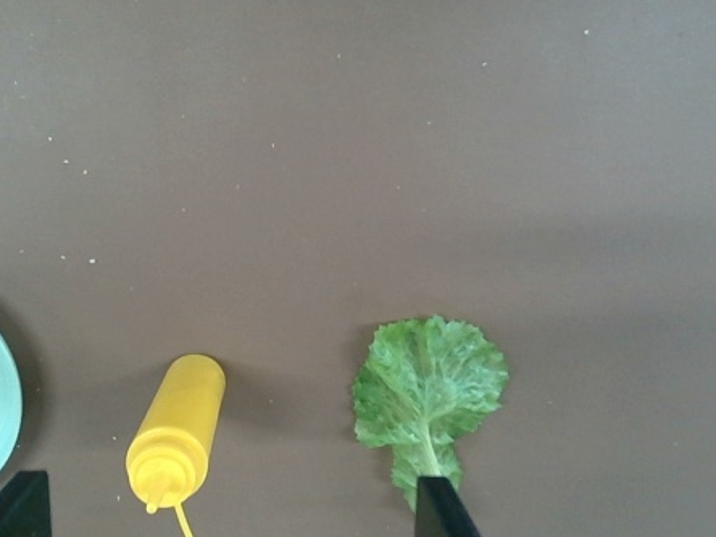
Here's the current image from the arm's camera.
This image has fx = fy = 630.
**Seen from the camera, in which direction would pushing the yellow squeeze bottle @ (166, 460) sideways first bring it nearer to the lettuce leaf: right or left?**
right

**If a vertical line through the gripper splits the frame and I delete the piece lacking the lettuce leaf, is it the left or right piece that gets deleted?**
left

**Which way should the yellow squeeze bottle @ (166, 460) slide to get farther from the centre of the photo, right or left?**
left

